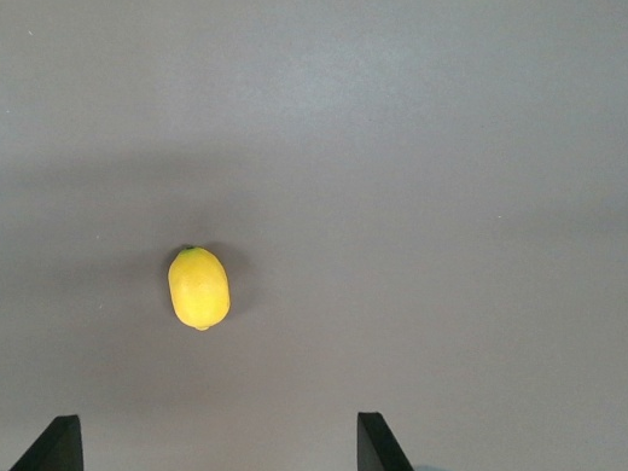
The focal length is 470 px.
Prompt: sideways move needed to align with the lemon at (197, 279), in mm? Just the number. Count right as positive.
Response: -40

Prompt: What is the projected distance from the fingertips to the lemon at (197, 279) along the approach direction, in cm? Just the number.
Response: 31.3

